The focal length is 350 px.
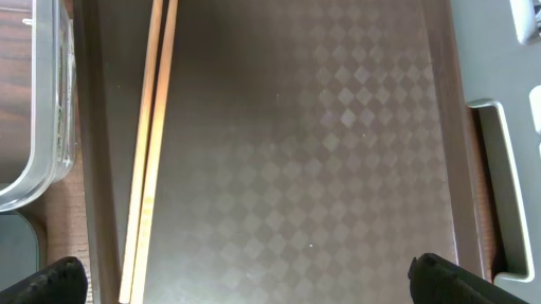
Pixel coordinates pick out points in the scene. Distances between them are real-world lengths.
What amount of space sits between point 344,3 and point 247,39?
9.4 centimetres

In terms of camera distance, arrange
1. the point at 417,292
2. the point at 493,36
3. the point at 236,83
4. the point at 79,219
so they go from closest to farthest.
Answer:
the point at 417,292 → the point at 79,219 → the point at 236,83 → the point at 493,36

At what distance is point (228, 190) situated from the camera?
0.798 feet

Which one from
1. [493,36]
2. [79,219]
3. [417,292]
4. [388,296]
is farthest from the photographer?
[493,36]

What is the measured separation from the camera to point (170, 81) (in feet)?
0.77

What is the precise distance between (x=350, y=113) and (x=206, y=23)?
5.19 inches

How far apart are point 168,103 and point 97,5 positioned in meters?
0.08

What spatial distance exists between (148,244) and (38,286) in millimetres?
156

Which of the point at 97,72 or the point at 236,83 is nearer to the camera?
the point at 97,72

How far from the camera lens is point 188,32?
243 mm

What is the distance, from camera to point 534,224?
290 millimetres

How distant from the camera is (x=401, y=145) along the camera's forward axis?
0.30m

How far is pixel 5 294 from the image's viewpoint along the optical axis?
67mm

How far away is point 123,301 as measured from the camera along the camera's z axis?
0.694ft

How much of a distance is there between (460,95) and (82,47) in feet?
1.00

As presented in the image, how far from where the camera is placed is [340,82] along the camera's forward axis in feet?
0.92

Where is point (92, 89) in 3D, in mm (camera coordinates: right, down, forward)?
(-116, -41, 217)

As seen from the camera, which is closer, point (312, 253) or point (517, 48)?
point (312, 253)

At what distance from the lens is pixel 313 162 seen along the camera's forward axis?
267 mm

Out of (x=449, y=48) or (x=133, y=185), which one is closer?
(x=133, y=185)

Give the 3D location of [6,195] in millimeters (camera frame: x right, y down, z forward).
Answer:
(-97, 16, 120)

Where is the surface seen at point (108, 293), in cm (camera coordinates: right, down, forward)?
(-10.2, 8.9, 20.9)

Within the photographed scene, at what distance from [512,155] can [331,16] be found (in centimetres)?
18.5
